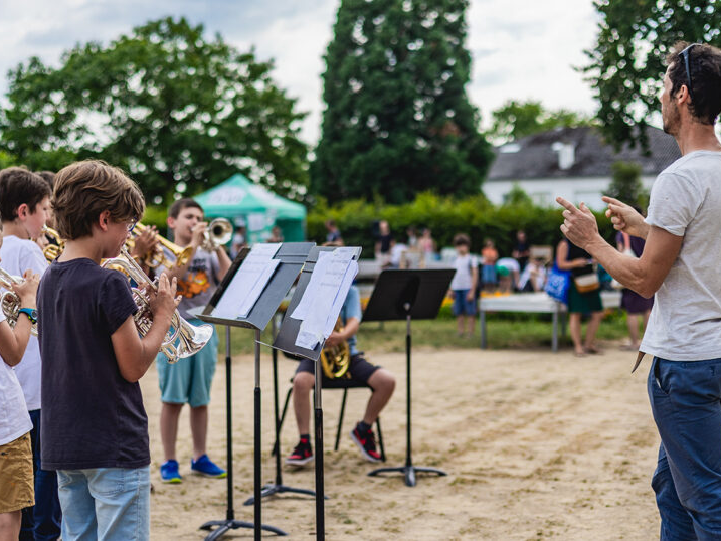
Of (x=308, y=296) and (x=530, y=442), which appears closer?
(x=308, y=296)

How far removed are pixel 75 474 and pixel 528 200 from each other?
2412cm

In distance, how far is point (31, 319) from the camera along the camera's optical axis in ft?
10.4

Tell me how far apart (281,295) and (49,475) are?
4.90 ft

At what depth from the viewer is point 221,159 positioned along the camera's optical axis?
32404 millimetres

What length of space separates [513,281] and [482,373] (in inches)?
469

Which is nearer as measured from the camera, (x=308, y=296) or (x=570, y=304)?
(x=308, y=296)

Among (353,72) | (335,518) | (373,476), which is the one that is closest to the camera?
(335,518)

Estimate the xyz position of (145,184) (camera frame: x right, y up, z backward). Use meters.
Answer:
(-8.42, 3.37, -31.56)

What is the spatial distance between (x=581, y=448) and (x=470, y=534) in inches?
86.2

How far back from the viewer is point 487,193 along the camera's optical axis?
171 ft

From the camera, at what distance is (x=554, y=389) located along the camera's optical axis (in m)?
9.00

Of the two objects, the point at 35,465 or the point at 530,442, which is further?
the point at 530,442

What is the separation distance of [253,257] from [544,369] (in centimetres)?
717

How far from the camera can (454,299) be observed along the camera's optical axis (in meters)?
14.7

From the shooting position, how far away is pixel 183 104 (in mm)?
31549

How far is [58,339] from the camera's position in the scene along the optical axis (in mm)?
2625

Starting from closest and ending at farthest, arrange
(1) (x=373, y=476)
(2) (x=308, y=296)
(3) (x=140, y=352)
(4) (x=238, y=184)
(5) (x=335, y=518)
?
(3) (x=140, y=352), (2) (x=308, y=296), (5) (x=335, y=518), (1) (x=373, y=476), (4) (x=238, y=184)

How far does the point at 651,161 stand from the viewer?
154ft

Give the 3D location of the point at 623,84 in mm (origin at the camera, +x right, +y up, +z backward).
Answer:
(3994, 2820, -12639)

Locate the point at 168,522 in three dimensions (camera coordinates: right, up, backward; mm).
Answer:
(-1108, -1453, -4658)

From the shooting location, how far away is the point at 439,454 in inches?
248

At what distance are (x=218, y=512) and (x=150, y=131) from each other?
28.8 meters
